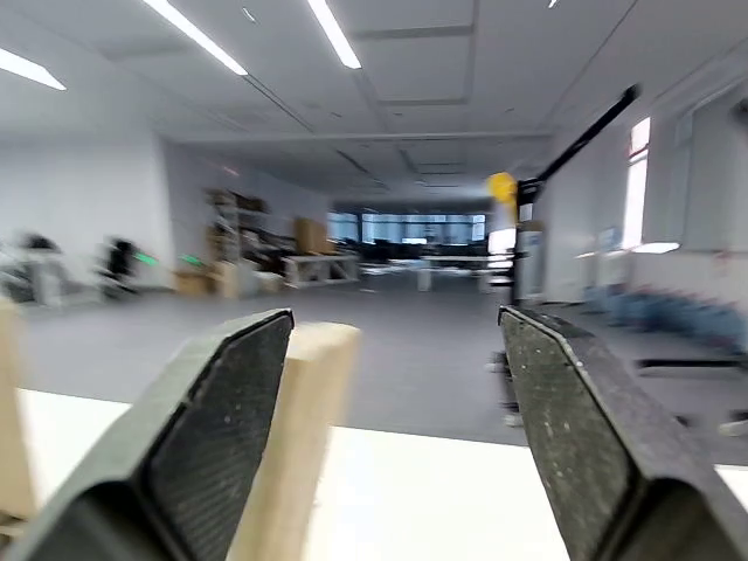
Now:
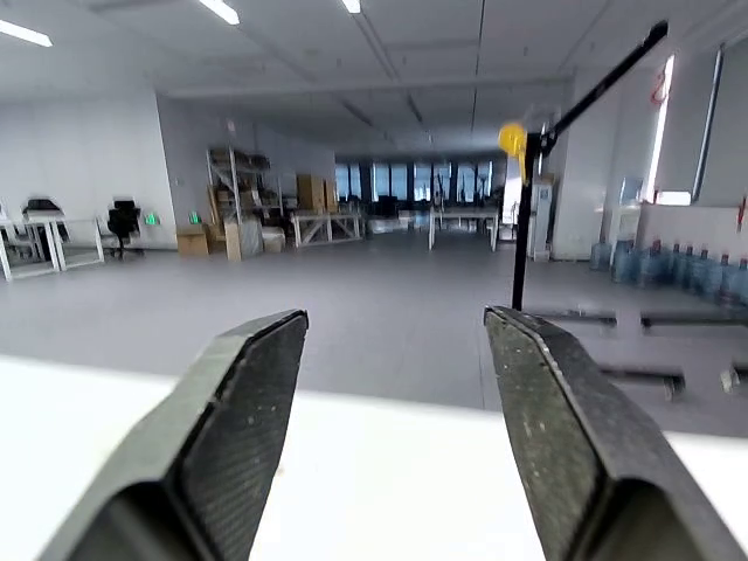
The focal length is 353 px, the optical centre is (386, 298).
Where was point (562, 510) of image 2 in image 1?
on the gripper
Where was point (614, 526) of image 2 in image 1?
on the gripper
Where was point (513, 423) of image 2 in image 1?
on the gripper
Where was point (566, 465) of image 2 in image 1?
on the gripper
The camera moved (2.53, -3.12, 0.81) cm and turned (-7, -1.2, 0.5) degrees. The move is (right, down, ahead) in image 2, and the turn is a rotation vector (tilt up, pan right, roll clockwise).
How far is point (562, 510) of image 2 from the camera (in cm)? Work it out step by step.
In image 1: it moves with the camera, so can't triangulate
Depth by eye ≈ 6.2 cm
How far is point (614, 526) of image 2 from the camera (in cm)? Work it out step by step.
In image 1: it moves with the camera, so can't triangulate
Depth by eye ≈ 5.5 cm
